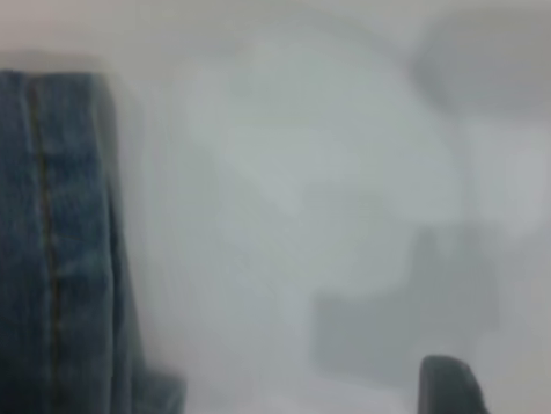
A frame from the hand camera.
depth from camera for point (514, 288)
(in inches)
8.4 inches
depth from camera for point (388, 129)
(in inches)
8.4 inches
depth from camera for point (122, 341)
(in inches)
8.6 inches
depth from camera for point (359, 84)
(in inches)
8.4 inches
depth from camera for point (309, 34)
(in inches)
8.4 inches
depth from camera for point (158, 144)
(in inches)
8.7 inches
